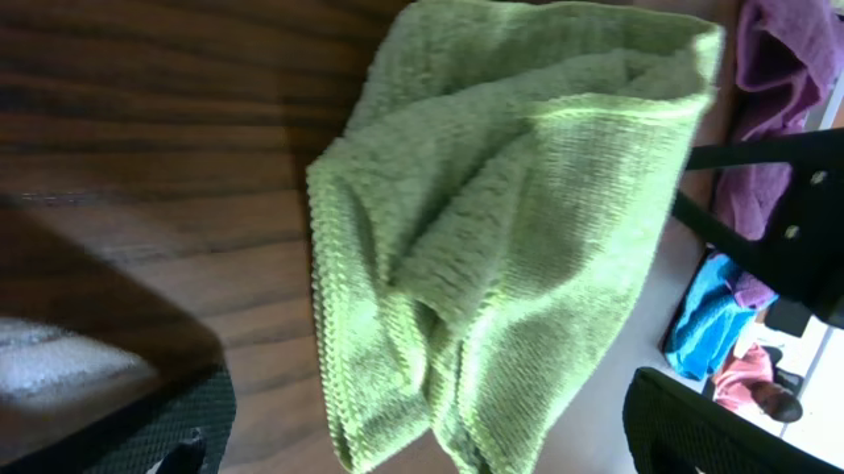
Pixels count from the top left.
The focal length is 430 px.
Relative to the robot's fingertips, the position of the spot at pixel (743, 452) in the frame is lower.
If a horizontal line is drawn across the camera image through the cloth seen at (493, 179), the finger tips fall below it.
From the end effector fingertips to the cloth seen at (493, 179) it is 5 centimeters.
